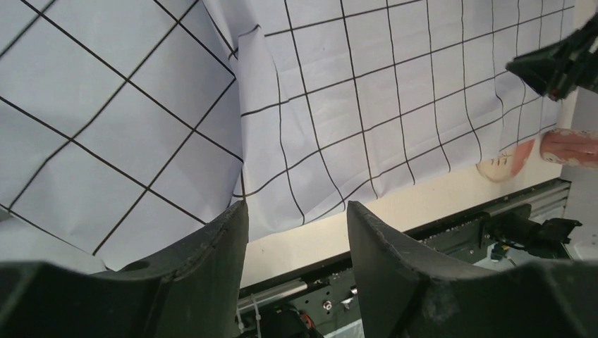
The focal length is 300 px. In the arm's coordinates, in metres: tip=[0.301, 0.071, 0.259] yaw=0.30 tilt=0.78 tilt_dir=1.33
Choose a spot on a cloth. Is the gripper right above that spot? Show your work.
Cloth: pixel (187, 105)
Going straight down, the gripper lands at: (207, 142)
Error right in the image ≈ -0.019 m
Error up in the image ≈ 0.045 m
Image right, in the arm's axes = (cos(yaw), sin(yaw)) = (cos(0.30), sin(0.30)) = (0.955, 0.296)
Image up, in the arm's axes = (-sin(yaw), cos(yaw)) = (-0.296, 0.955)
Move = error right × image right + error up × image up = -0.019 × (0.955, 0.296) + 0.045 × (-0.296, 0.955) = (-0.031, 0.037) m
Goal = tip + move = (0.301, 0.071) + (-0.031, 0.037) = (0.270, 0.108) m
Length of the move = √((-0.031)² + 0.037²) = 0.048 m
Lined up (within 0.02 m)? 0.048 ≥ 0.02, so no
